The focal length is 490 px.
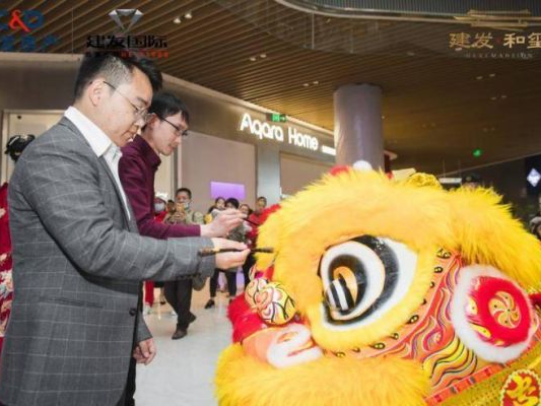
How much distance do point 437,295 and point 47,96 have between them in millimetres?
7711

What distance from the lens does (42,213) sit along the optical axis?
36.3 inches

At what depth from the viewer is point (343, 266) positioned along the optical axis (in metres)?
1.02

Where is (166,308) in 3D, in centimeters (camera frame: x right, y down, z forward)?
(-119, 121, 567)

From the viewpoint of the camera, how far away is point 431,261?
997 millimetres

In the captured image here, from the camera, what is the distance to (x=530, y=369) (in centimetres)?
102

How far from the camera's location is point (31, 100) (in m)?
7.44

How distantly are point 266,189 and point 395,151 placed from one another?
6.68 meters

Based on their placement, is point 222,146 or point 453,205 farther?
point 222,146

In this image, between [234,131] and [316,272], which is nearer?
[316,272]

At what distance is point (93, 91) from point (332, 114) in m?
10.2

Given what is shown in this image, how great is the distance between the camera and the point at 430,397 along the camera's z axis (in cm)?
95

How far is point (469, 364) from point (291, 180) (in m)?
11.0

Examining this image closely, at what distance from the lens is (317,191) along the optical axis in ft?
3.65

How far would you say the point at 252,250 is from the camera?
1.03 metres

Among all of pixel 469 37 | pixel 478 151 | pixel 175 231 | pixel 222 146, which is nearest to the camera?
pixel 175 231

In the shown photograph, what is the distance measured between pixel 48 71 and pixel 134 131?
7.30 m

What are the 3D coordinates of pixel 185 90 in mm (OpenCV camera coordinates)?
(-1522, -2001, 8774)

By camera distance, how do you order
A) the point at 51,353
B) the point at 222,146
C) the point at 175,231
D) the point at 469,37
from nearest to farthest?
the point at 51,353
the point at 175,231
the point at 469,37
the point at 222,146

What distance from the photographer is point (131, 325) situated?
1.05 meters

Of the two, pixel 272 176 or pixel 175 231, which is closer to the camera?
pixel 175 231

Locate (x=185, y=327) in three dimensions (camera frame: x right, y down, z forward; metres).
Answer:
(-0.68, 1.00, 3.95)

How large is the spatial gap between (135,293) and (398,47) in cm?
687
